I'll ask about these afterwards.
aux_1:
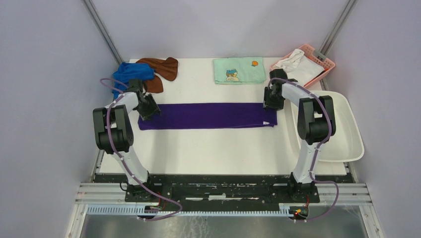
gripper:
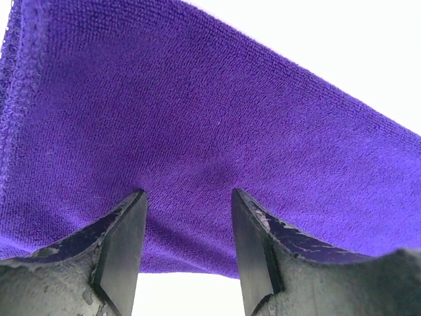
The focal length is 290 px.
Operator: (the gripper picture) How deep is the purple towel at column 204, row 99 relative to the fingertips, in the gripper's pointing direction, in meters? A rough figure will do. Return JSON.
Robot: {"answer_m": 0.02}
